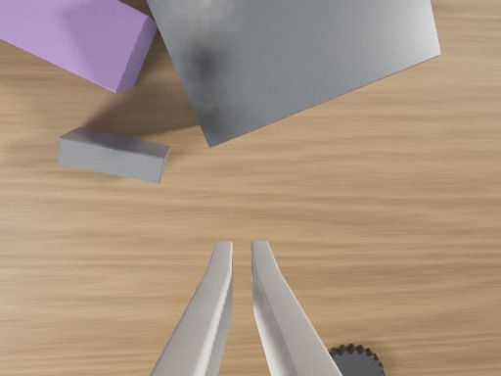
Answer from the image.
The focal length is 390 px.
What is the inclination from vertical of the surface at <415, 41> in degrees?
90 deg

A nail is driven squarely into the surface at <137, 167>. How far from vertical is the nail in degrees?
0 deg

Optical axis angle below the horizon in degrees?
72 deg

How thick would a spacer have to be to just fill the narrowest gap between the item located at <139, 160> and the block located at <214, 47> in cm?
3 centimetres

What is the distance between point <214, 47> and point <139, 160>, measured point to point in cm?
8 centimetres

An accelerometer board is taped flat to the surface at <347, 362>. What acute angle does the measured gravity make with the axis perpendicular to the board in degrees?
0 deg

